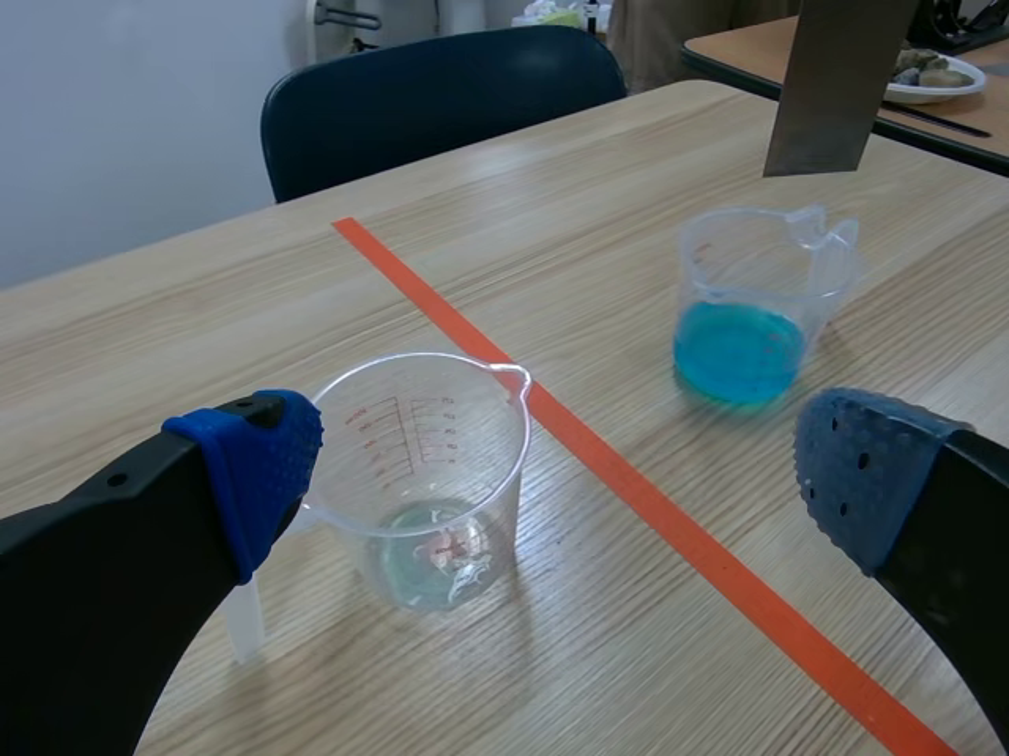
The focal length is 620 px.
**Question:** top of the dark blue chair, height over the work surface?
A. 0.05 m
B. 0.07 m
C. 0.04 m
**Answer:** B

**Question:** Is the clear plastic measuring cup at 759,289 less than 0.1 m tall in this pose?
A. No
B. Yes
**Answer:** B

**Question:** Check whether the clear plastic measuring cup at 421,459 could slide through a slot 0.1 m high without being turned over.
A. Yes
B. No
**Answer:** A

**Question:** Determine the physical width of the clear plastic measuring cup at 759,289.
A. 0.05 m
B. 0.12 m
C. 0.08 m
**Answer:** C

